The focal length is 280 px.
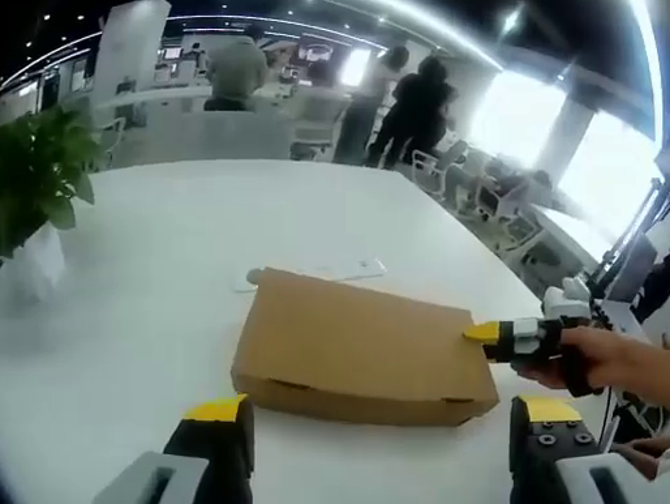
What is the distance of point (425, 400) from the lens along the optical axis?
0.239m

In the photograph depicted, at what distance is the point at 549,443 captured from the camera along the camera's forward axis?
0.050 m

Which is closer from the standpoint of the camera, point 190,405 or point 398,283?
point 190,405

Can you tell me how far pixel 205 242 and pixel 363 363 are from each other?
395 millimetres

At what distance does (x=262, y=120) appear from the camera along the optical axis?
2.923 ft

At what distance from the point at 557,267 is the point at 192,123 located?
2802mm

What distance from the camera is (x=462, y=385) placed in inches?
10.11

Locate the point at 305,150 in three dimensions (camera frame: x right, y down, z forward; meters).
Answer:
(-0.301, -0.968, 2.517)

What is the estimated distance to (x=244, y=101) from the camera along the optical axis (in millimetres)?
2246

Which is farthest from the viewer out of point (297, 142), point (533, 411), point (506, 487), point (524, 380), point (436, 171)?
point (436, 171)

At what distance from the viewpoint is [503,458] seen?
254 millimetres

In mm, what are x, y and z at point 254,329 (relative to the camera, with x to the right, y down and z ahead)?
(-85, 78, 269)

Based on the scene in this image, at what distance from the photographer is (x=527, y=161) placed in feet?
11.974

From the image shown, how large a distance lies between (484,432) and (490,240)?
2.677 meters

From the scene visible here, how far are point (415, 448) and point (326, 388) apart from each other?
6.38 inches

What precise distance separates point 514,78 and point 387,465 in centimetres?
567.6

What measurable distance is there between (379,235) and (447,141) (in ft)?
10.678

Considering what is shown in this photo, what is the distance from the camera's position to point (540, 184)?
2015 mm

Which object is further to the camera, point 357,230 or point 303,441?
point 357,230

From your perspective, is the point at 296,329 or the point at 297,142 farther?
the point at 297,142

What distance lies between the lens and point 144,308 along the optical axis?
0.347m

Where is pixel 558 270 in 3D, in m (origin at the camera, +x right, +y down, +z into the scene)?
(2.022, 0.120, 1.902)

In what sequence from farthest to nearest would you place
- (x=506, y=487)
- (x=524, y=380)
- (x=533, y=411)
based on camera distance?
(x=524, y=380)
(x=506, y=487)
(x=533, y=411)
